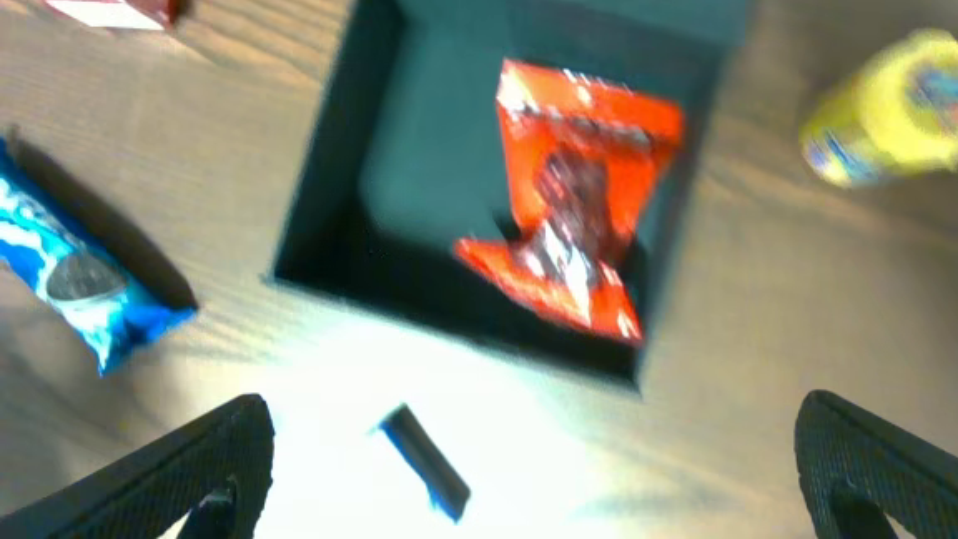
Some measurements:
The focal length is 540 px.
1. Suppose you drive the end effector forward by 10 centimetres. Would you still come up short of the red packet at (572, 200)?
Yes.
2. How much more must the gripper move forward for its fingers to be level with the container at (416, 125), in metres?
Around 0.277 metres.
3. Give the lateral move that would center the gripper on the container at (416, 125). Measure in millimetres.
Left 74 millimetres.
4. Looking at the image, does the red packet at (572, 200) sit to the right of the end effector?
Yes.
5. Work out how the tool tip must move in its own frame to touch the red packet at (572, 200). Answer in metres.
Right 0.023 metres / down 0.032 metres / forward 0.202 metres.
